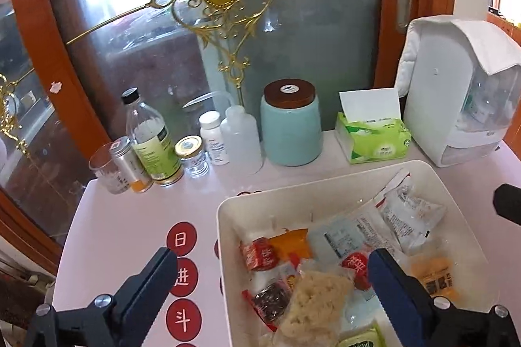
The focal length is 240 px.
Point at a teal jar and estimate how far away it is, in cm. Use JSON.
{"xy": [291, 125], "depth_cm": 38.1}
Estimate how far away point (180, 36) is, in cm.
34.1
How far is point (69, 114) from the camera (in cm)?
35.8
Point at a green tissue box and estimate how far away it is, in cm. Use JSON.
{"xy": [374, 141], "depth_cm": 39.9}
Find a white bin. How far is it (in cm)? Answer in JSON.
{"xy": [228, 224], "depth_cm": 31.5}
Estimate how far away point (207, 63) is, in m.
0.393
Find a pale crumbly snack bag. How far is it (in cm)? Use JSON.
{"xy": [311, 307], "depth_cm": 23.0}
